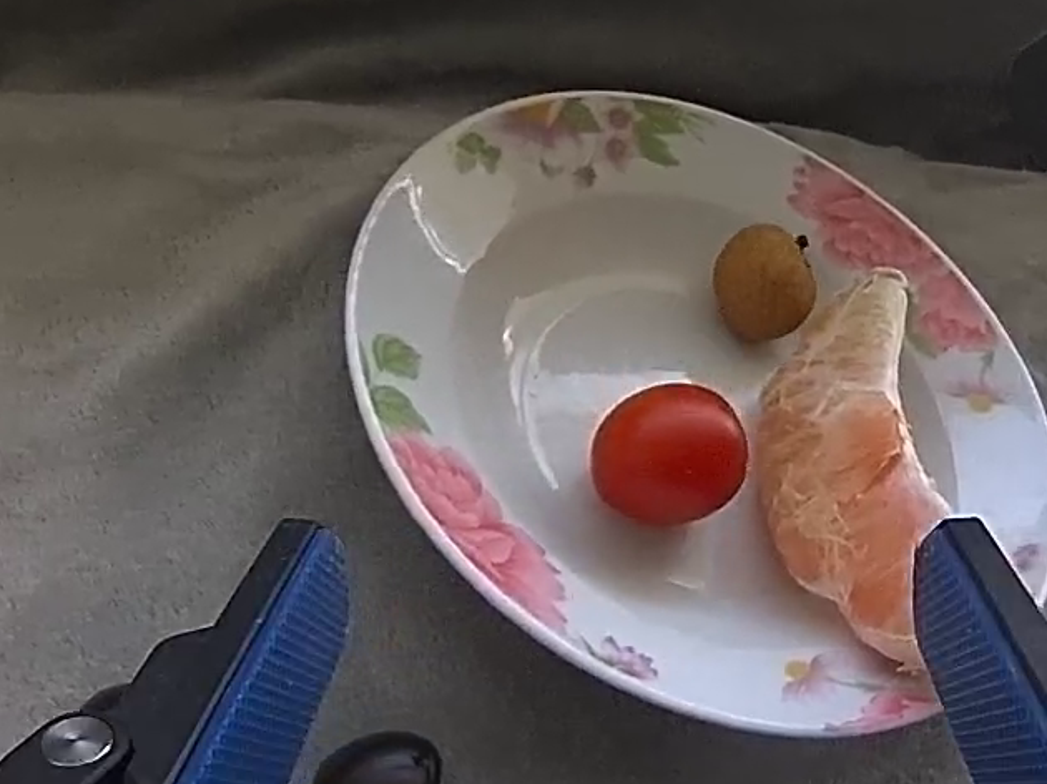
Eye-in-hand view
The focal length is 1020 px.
1. Any idea how wide the red tomato at x=665, y=457 is? Round it.
3 cm
2. Give me the depth of the red tomato at x=665, y=457. Round it.
20 cm
